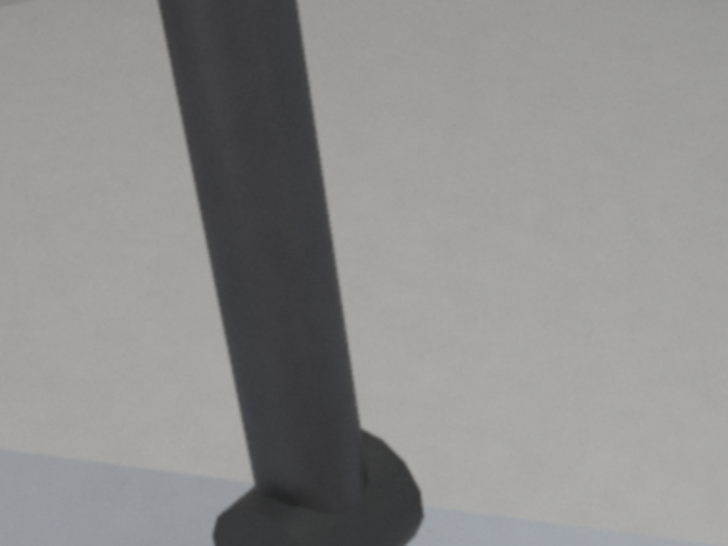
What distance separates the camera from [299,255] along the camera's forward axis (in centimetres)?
69.3

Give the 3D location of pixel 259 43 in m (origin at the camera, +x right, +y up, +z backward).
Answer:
(-0.051, 0.112, -0.639)

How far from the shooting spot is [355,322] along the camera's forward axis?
226.4 centimetres

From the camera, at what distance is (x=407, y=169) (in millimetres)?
2706

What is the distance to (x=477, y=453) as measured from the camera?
6.580 feet

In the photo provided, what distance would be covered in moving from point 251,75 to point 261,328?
0.142 meters

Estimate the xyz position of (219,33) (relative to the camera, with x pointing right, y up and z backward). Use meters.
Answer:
(-0.070, 0.115, -0.633)

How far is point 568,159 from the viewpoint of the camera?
2.767 metres

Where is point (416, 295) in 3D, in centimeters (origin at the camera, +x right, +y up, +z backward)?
(9.3, -4.1, -233.8)

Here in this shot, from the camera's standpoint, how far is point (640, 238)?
252.8cm

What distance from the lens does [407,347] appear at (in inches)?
87.13

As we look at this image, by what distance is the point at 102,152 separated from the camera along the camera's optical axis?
8.894 feet

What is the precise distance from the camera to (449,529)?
103.3 centimetres
